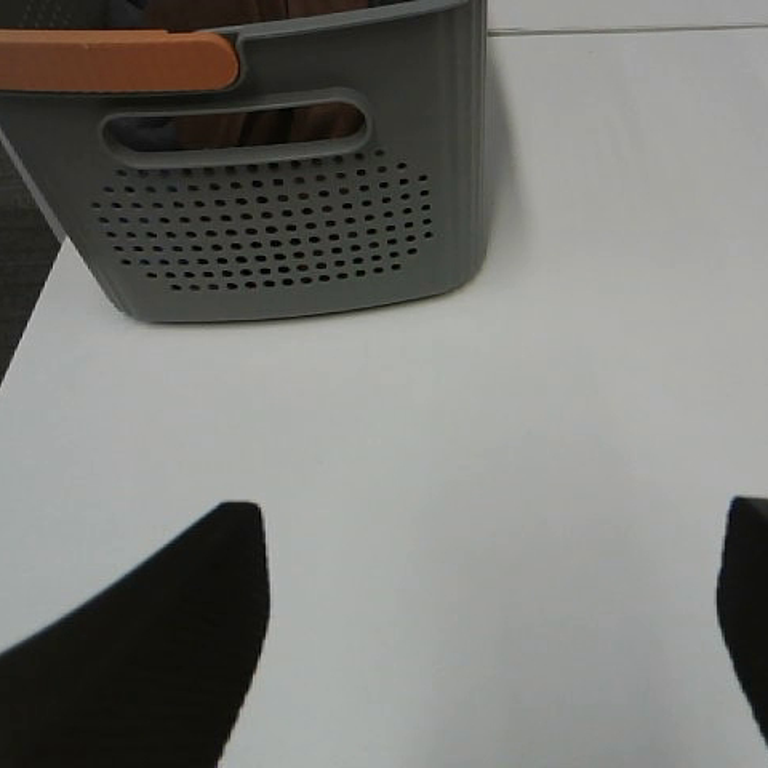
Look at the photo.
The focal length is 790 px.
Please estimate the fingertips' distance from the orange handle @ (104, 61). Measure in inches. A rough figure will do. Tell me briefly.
About 12 inches.

